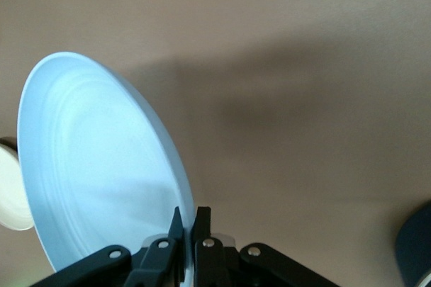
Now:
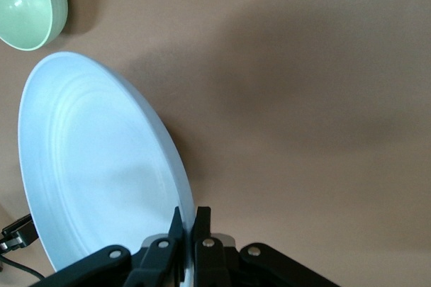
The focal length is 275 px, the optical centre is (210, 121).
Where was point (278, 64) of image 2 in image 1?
hidden
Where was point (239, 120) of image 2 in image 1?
hidden
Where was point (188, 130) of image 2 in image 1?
hidden
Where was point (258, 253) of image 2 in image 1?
on the gripper
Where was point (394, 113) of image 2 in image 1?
hidden
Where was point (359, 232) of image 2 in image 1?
hidden
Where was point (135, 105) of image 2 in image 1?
moved
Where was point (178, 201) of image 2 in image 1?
moved
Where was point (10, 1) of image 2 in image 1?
out of view
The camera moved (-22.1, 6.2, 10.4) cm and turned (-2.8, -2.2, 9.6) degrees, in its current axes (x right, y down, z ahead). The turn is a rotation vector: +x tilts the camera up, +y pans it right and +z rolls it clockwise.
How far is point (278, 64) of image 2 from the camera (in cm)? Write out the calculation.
Match in image 1: hidden, so can't triangulate
Depth ≈ 32.2 cm
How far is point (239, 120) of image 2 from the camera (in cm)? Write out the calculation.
Match in image 1: hidden, so can't triangulate
Depth ≈ 36.8 cm
